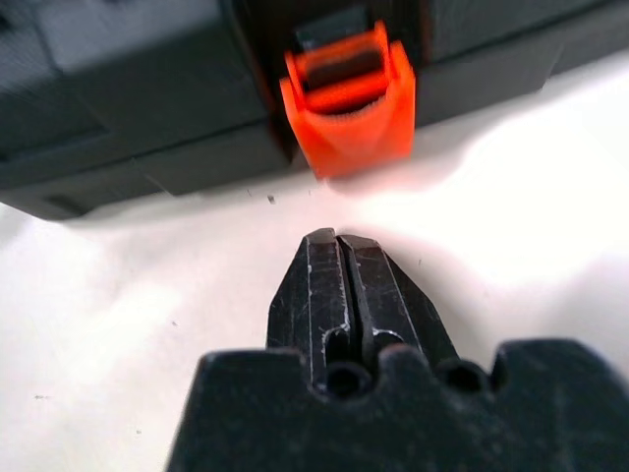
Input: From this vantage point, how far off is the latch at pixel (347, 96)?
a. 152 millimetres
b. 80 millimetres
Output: b.
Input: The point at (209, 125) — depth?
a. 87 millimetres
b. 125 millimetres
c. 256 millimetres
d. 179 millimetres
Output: a.
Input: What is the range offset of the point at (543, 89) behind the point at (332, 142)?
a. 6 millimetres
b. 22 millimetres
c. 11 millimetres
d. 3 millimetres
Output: b.
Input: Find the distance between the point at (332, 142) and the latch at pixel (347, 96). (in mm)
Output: 10 millimetres
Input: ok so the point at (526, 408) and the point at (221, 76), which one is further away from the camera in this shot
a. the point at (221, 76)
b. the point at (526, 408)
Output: a.
